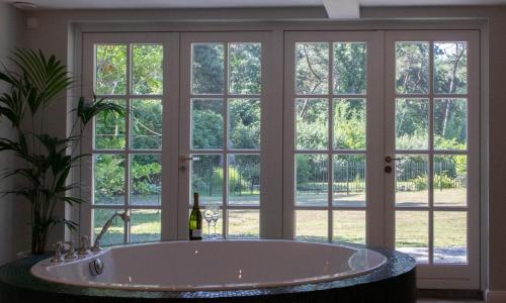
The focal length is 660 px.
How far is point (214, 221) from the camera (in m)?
4.49
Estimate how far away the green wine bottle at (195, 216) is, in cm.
435.5
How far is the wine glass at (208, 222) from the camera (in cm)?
447.3
